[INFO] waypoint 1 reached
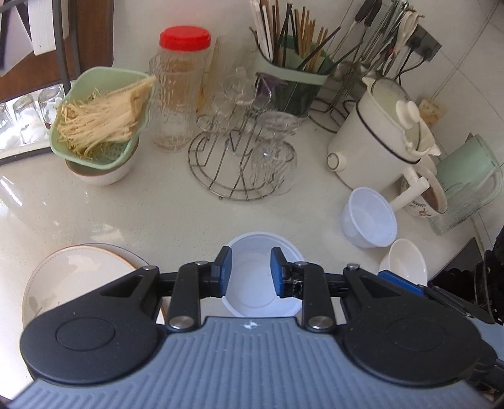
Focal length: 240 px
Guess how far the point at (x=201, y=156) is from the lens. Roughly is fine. 392 mm
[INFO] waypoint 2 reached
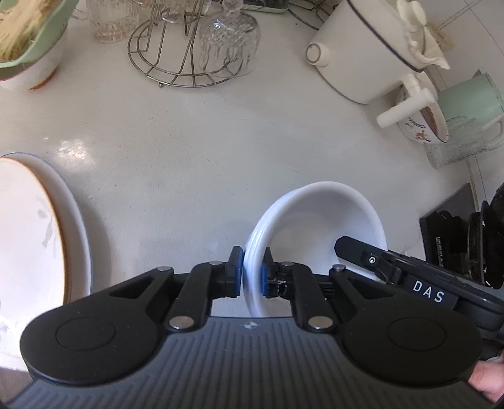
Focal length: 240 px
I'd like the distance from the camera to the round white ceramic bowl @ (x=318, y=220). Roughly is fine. 192 mm
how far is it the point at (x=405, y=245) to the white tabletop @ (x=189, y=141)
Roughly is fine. 370 mm
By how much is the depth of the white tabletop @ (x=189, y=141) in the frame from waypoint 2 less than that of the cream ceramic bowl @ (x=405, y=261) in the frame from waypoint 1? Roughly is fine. 144 mm
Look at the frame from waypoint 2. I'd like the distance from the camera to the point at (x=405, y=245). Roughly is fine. 338 mm
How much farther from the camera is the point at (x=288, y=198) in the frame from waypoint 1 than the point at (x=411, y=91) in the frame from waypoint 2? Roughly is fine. 134 mm
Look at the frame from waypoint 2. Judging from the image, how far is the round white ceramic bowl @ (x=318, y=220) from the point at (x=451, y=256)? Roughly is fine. 476 mm
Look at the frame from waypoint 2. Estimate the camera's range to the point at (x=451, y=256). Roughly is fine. 396 mm
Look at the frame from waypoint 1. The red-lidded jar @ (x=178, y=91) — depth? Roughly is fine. 324 mm
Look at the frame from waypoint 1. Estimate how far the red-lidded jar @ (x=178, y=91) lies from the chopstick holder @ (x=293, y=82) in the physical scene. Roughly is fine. 224 mm
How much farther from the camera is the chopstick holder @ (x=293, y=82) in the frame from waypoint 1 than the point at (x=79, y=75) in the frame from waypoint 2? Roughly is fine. 215 mm
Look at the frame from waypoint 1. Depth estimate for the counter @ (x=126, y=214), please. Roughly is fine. 303 mm
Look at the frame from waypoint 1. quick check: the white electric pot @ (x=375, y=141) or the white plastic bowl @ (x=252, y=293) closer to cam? The white plastic bowl
